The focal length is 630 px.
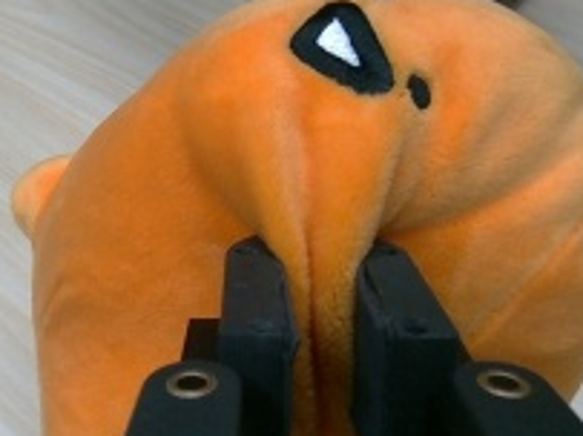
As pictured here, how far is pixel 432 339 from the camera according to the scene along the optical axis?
7.3 centimetres

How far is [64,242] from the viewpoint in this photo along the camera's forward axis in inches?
4.65

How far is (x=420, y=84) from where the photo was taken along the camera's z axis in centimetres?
9.6

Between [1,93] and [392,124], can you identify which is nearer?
[392,124]

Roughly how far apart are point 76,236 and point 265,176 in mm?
44

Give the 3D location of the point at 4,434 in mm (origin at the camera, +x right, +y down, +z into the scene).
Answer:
(-103, 78, 215)

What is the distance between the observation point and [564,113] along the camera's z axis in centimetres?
10.1

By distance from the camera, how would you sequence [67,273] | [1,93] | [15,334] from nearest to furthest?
1. [67,273]
2. [15,334]
3. [1,93]

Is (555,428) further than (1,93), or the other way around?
(1,93)

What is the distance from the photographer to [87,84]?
0.32 m

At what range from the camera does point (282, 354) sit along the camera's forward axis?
0.07 metres

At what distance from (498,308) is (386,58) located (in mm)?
43

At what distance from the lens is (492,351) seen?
10.3cm

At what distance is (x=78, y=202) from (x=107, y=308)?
0.02 m

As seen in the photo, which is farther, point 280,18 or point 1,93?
point 1,93

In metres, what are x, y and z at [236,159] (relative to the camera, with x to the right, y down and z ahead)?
(-0.008, -0.009, 0.094)

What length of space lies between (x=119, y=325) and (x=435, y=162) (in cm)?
6.0

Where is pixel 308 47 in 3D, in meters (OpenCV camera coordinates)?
(0.002, -0.026, 0.096)

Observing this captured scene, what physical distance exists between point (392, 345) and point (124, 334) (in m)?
0.06

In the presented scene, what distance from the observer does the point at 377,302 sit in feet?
0.27

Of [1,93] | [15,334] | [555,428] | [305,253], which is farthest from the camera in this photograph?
[1,93]

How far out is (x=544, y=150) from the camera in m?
0.10
